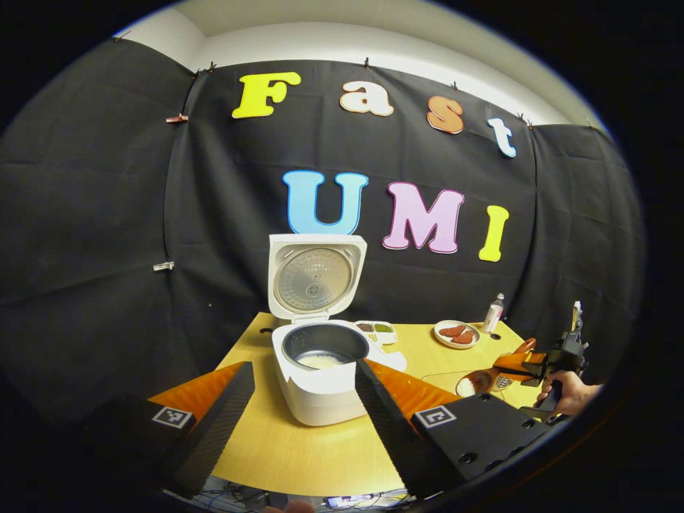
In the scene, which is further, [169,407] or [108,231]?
[108,231]

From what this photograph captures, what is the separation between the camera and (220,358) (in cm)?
92.0

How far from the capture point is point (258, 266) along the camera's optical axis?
0.868 m

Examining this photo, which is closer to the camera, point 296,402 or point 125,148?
point 296,402

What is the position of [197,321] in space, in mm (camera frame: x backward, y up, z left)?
(-840, -341, 645)

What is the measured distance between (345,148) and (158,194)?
77.2 cm

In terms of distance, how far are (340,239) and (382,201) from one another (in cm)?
43.5

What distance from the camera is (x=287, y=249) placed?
473 millimetres

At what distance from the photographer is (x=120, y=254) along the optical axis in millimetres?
490

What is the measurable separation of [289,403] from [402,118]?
1153 mm

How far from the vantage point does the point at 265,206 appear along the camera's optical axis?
0.831 meters

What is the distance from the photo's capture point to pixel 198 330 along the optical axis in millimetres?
847

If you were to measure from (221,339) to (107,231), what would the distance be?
29.69 inches

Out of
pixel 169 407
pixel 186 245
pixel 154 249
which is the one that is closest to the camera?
pixel 169 407

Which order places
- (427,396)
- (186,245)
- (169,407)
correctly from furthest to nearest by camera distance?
(186,245) > (427,396) > (169,407)

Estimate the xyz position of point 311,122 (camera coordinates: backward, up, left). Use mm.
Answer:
(-759, 609, 96)

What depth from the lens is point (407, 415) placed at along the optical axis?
0.242 ft

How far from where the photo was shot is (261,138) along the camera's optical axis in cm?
74.2

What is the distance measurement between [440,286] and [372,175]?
1.997 ft

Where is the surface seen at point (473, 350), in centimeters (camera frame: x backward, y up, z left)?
(-70.0, -39.4, -52.4)

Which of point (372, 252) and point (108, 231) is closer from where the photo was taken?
point (108, 231)

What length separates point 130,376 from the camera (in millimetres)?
453

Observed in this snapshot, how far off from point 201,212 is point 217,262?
24.9 cm
